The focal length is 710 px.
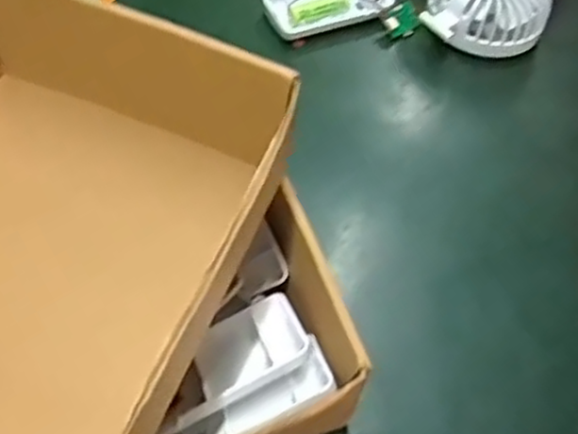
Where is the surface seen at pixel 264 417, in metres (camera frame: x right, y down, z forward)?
(-0.011, 0.093, 0.346)

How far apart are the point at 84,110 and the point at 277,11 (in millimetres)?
203

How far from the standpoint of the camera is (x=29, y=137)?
0.357 meters

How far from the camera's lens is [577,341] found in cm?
40.4

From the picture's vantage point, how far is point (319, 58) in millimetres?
516

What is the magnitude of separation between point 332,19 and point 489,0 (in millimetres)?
114

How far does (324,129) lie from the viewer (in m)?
0.496

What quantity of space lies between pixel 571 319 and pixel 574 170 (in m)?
0.111

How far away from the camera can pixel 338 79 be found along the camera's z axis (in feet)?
1.674

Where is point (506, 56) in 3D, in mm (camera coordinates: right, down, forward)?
(158, -117, 507)

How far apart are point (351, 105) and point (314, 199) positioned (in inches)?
3.14

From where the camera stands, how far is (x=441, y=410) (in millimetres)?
370

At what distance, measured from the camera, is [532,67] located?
1.695 ft

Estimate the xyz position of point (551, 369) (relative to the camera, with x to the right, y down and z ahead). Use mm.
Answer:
(141, 80, 392)

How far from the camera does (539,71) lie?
51.5 cm

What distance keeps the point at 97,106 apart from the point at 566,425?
0.292 metres

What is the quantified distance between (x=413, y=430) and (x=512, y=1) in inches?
12.07

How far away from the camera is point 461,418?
14.51 inches
